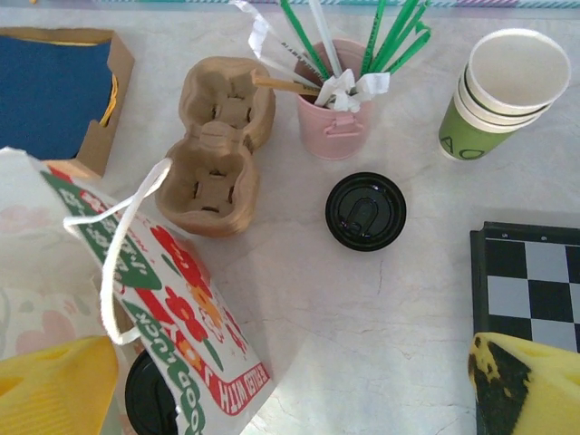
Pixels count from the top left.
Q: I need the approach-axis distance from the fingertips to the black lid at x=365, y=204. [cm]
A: Approx. 31.7 cm
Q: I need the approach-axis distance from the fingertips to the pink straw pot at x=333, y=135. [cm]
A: Approx. 34.0 cm
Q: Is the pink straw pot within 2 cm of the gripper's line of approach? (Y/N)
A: N
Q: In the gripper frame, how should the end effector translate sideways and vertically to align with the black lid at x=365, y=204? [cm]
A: 9.1 cm to the right / 9.8 cm down
